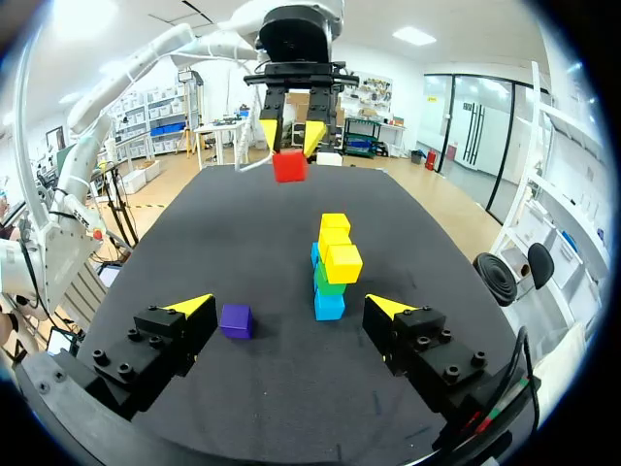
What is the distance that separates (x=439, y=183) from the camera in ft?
9.960

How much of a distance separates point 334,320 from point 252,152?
12.361 ft

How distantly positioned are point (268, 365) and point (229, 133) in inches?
163.25

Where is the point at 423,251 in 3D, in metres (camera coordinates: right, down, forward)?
(0.246, 0.051, 0.343)

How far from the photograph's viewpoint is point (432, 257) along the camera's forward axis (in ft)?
1.079

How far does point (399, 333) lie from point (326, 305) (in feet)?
0.542

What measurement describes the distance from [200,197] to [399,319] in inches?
20.32

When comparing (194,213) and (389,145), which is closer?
(194,213)

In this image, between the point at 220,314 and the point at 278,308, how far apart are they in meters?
0.074

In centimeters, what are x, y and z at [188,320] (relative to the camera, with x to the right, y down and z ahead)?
(-4.6, 4.0, 7.2)

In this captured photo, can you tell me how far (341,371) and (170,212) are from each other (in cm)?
46.4

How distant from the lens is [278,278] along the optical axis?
0.938 feet

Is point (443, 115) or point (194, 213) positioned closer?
point (194, 213)

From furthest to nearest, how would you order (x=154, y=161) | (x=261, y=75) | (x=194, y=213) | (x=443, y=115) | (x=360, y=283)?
(x=443, y=115), (x=154, y=161), (x=194, y=213), (x=360, y=283), (x=261, y=75)

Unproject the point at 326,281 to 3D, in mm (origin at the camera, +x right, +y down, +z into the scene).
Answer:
(32, 59, 214)

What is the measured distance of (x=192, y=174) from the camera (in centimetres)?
269.1

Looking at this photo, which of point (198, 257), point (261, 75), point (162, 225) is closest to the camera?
point (261, 75)

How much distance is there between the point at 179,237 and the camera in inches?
13.66

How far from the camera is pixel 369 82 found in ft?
11.314

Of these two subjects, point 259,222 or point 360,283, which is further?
point 259,222

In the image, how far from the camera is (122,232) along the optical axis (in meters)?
1.161

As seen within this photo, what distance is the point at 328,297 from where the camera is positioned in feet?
0.737

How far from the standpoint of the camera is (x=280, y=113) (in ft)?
0.650
